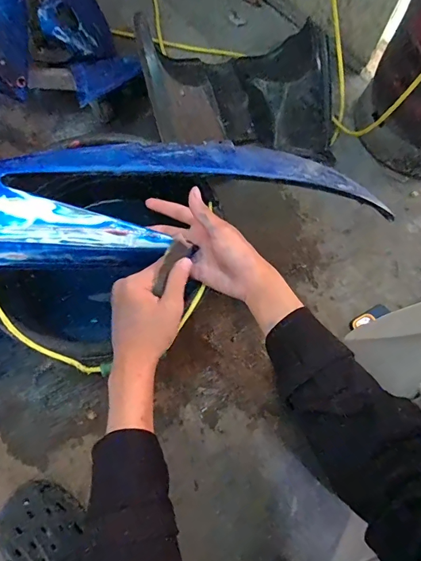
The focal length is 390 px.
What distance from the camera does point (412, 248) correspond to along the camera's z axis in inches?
31.56

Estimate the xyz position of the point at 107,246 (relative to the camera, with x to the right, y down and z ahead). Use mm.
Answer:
(-120, -40, 453)

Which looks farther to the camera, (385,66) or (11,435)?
(385,66)

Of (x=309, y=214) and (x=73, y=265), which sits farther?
(x=309, y=214)

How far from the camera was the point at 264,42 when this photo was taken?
42.13 inches

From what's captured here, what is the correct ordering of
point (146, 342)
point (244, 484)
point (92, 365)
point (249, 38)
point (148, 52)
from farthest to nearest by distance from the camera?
point (249, 38) > point (148, 52) > point (244, 484) > point (92, 365) > point (146, 342)

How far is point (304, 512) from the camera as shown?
2.063 ft

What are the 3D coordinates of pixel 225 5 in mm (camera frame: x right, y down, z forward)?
(41, -761, 1067)

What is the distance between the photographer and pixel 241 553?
60.0 cm

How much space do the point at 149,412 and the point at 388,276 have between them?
59.7 cm

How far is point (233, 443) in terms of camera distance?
2.184ft

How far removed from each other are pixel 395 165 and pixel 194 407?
0.671 m

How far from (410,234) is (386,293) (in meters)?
0.148

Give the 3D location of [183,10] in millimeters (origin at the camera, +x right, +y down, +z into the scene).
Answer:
(-72, -727, 1038)

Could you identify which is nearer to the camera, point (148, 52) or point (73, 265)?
point (73, 265)

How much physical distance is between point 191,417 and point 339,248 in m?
0.443

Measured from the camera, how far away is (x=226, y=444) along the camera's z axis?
0.665 meters

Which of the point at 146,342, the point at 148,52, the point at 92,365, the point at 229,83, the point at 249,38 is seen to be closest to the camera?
the point at 146,342

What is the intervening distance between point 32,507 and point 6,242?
0.393 meters

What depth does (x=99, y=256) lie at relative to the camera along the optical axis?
0.458 metres

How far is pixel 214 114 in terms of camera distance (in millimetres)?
805

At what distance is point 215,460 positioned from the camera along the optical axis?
0.654 metres

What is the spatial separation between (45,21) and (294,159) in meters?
0.542
